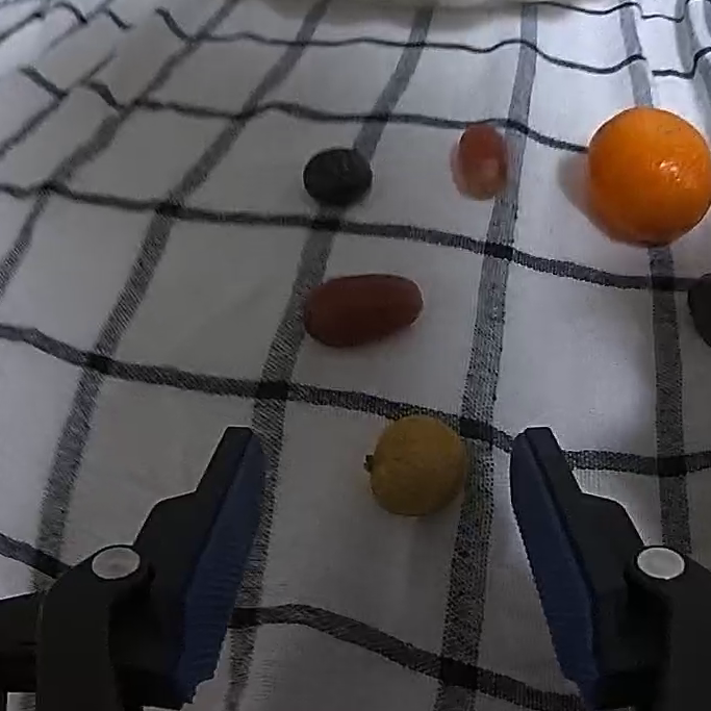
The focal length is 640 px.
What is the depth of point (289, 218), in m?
0.206
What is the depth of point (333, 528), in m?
0.141
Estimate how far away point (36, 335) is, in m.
0.174
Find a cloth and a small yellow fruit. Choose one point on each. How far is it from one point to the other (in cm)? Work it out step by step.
Cloth: pixel (82, 301), depth ≈ 18.3 cm
Small yellow fruit: pixel (417, 467), depth ≈ 13.5 cm
Gap across the image ≈ 10.7 cm
Depth gap = 18.3 - 13.5 = 4.8 cm
Straight-line distance = √(gap across the image² + depth gap²) = √(10.7² + 4.8²) = 11.7 cm
